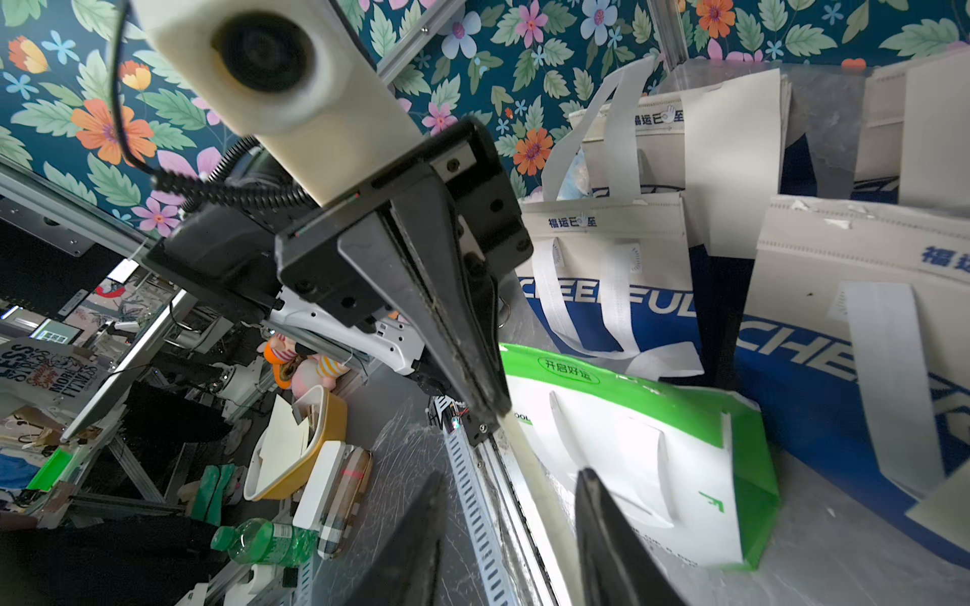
left/right + up/down from the tool axis to the bags at pixel (735, 157)
I need it in m.
Answer: 0.184 m right, 0.059 m up
In order to align with the white-and-green bag at pixel (656, 446), should the arm translate left or right?
Answer: Right
For this image, determine the depth of the white-and-green bag at pixel (656, 446). I need it in m.
Answer: About 0.212 m
Say the depth of the bags at pixel (735, 157). I need it in m.
Answer: About 0.270 m
